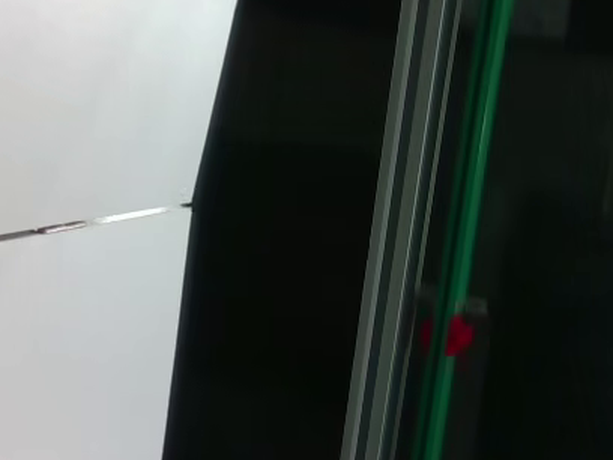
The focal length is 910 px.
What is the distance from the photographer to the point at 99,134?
2.281 feet

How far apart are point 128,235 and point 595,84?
1.433 m

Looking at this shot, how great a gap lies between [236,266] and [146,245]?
1.463m

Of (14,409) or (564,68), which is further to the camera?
(564,68)

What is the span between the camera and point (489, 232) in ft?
6.787

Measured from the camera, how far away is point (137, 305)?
0.790 metres

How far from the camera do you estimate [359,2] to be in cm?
202.6

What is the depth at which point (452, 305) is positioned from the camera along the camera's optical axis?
6.847 feet

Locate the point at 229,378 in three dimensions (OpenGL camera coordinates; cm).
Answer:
(-19.3, -37.2, -230.6)

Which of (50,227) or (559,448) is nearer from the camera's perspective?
(50,227)

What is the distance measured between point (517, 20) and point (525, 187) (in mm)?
364

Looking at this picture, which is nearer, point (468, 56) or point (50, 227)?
point (50, 227)

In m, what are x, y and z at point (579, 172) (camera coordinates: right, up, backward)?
(0.594, 0.126, -1.969)

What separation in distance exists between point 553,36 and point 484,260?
51.8 centimetres

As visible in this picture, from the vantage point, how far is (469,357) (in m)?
2.136

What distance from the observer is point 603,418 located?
2.043m

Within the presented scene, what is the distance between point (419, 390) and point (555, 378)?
317mm

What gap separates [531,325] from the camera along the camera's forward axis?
81.43 inches

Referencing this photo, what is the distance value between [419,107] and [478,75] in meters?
0.148

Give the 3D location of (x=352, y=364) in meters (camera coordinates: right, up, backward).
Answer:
(0.109, -0.321, -2.169)

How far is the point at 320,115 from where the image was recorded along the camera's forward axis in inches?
82.73
